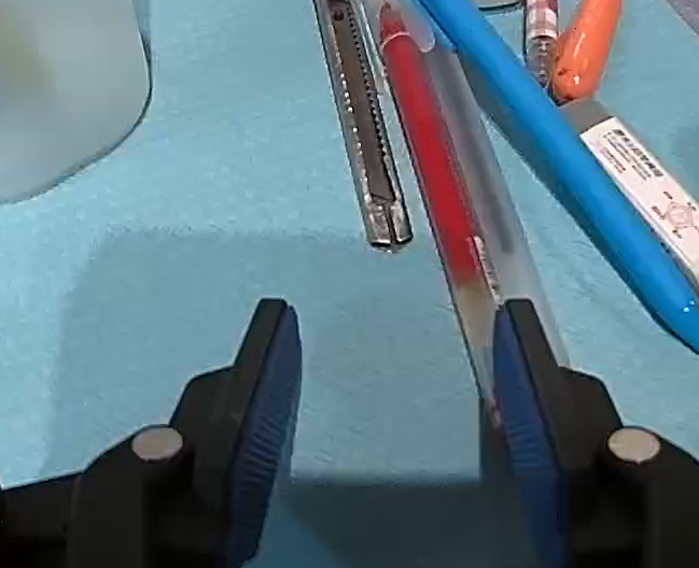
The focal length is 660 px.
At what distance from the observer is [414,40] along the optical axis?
0.575 feet

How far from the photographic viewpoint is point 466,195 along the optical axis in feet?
0.501

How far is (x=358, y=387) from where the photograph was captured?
0.136 meters

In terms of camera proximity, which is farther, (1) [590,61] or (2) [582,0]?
(2) [582,0]

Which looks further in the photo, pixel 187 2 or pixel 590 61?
pixel 187 2

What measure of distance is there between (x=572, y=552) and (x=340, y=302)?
84mm

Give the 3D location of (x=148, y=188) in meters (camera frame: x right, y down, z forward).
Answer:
(-0.051, -0.022, 0.159)

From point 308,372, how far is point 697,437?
8.5 cm

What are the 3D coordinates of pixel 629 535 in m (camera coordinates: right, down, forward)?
(0.032, 0.032, 0.070)

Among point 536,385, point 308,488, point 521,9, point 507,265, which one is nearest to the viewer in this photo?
point 536,385

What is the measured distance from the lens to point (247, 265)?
150mm

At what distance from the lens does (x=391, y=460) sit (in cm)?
12.8

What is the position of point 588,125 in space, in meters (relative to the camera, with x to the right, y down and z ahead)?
(0.061, -0.039, 0.157)

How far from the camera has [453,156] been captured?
15.8cm

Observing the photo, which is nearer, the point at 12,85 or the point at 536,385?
the point at 536,385

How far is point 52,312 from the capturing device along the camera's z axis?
0.142m

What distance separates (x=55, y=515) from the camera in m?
0.078

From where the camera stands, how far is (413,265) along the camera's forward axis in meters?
0.150

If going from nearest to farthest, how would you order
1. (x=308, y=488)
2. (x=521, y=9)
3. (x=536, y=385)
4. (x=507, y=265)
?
(x=536, y=385) → (x=308, y=488) → (x=507, y=265) → (x=521, y=9)

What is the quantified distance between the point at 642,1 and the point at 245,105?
0.141 metres

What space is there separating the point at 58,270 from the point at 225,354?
0.047 m

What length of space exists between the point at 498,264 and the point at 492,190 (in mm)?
20

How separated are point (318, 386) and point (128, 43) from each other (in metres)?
0.096
